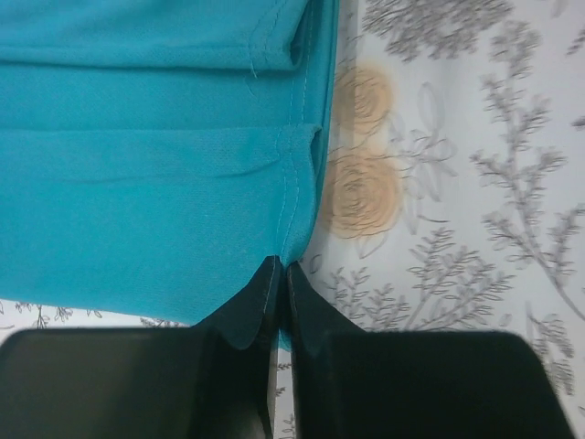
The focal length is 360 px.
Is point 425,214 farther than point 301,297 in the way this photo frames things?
Yes

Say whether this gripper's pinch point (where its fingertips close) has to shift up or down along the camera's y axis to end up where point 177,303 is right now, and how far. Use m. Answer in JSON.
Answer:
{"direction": "down", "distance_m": 0.021}

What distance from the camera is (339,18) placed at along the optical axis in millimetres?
156

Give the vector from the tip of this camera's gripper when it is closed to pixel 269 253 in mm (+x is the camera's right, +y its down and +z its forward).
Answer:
(-6, -4, 14)

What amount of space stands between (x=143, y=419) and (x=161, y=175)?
15.5 cm

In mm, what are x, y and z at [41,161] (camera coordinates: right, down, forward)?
(-123, -31, 179)

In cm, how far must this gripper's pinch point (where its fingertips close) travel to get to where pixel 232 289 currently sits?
3.1

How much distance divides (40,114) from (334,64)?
0.15m

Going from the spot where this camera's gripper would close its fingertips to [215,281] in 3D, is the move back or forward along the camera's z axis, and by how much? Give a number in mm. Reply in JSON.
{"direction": "forward", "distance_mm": 19}

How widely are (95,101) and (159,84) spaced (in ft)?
0.12

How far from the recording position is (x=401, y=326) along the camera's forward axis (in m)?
0.16

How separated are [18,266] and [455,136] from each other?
0.730ft

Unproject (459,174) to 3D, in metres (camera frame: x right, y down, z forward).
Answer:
(0.074, -0.021, 0.151)

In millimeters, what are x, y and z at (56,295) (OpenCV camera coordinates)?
(-119, 38, 184)

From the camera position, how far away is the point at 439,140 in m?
0.15

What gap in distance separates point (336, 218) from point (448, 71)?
77 millimetres

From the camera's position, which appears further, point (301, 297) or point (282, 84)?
point (282, 84)

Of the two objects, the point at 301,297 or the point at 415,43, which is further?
the point at 415,43

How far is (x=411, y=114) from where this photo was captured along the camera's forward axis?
0.15 m

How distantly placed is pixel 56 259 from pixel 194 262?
2.95 inches

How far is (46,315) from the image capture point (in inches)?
7.53

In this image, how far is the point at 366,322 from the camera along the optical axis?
0.16 m

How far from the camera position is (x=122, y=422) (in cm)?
2.8

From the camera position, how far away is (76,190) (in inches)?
7.05

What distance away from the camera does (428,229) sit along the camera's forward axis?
15.5cm
